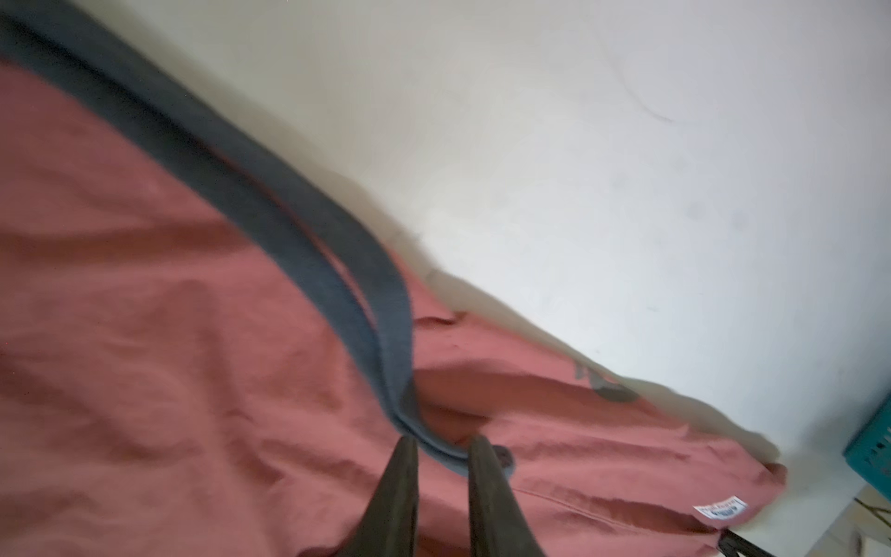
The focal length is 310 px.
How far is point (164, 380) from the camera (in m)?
0.132
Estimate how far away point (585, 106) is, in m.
0.147
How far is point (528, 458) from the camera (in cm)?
21.3
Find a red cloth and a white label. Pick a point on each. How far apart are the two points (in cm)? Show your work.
Red cloth: pixel (196, 432), depth ≈ 14.3 cm
White label: pixel (722, 511), depth ≈ 31.9 cm
Offset across the image ≈ 43.2 cm
Depth offset = 31.9 - 14.3 = 17.6 cm
Straight-line distance = √(offset across the image² + depth offset²) = √(43.2² + 17.6²) = 46.6 cm
